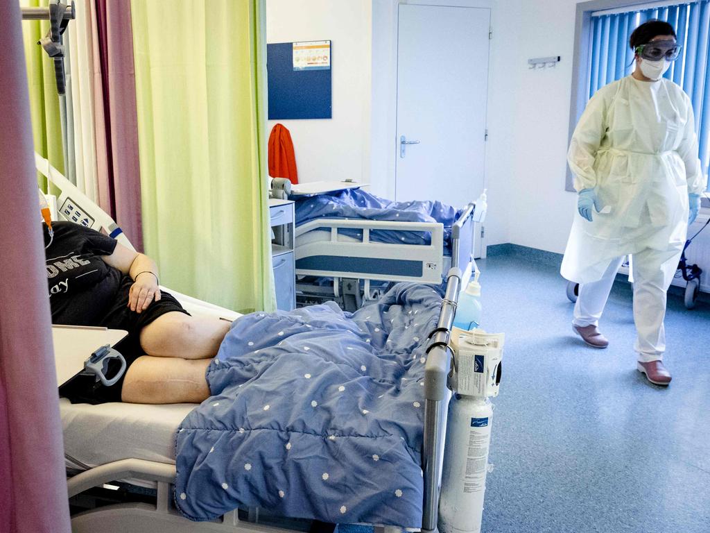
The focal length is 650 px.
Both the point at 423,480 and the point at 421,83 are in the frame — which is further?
the point at 421,83

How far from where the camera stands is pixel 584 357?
140 inches

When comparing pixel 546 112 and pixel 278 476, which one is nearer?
pixel 278 476

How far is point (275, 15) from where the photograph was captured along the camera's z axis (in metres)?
5.11

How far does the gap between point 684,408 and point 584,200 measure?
109cm

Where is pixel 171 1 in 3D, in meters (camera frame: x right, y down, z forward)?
(-0.80, -1.15, 2.83)

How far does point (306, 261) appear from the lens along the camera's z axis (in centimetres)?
350

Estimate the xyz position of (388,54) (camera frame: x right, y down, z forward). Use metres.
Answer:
(0.26, -1.64, 5.03)

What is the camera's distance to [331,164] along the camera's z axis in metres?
5.16

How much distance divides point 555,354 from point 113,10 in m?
2.80

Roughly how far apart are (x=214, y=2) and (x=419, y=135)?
9.47ft

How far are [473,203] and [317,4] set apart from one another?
7.80 ft

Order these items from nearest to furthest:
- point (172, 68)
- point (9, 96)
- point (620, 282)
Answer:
point (9, 96), point (172, 68), point (620, 282)

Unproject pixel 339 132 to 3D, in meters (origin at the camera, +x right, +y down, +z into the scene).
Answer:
(-0.12, -1.04, 5.05)

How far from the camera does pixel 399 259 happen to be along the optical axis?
333 cm

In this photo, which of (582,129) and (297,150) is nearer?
(582,129)

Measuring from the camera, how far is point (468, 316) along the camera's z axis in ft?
7.66

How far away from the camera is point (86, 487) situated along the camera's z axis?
5.23ft

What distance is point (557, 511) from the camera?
2146 millimetres

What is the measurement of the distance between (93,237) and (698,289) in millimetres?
3910

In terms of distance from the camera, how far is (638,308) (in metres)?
3.32

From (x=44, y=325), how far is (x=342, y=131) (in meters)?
4.26

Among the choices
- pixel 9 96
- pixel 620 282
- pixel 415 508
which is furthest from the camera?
pixel 620 282
